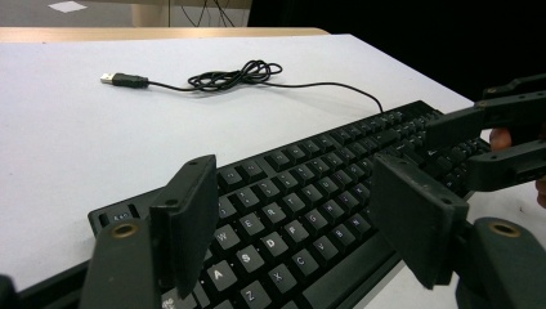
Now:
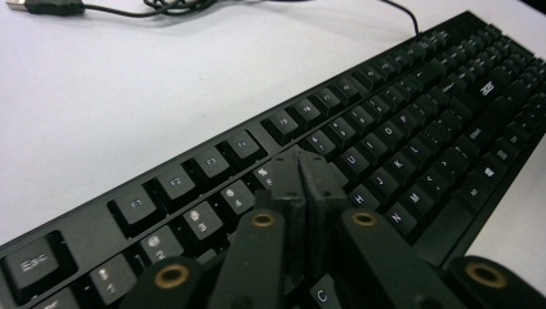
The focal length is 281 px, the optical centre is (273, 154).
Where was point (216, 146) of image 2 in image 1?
[235, 167]
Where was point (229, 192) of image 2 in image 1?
[241, 194]
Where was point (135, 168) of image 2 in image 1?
hidden
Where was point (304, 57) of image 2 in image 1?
[297, 123]
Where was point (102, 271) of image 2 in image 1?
hidden
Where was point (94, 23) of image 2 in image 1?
[153, 93]
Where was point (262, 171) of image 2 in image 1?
[263, 184]
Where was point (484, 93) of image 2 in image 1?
[430, 154]
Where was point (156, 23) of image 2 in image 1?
[194, 95]
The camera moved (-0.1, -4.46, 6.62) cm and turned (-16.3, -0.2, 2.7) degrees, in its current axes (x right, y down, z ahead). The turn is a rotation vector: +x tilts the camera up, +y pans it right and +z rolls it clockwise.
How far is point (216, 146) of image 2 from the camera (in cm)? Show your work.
In image 1: (235, 167)
Lens distortion: small
Corrected for the turn = (235, 167) rotated by (16.3, 0.2, -2.7) degrees = (234, 88)
Parallax in y = 88 - 146 = -58 px
Pixels from centre = 88 - 154 = -66 px
Depth = (focal length * move down - pixels from centre * move ahead) / parallax = (281 * (-4.46) - (-66) * 6.62) / (-58) = (-1253.26 - (-436.92)) / (-58) = -816.34 / (-58) = 14.1 cm
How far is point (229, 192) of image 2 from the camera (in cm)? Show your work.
In image 1: (241, 194)
Lens distortion: small
Corrected for the turn = (241, 194) rotated by (16.3, 0.2, -2.7) degrees = (242, 115)
Parallax in y = 115 - 192 = -77 px
Pixels from centre = 115 - 154 = -39 px
Depth = (focal length * move down - pixels from centre * move ahead) / parallax = (281 * (-4.46) - (-39) * 6.62) / (-77) = (-1253.26 - (-258.18)) / (-77) = -995.08 / (-77) = 12.9 cm
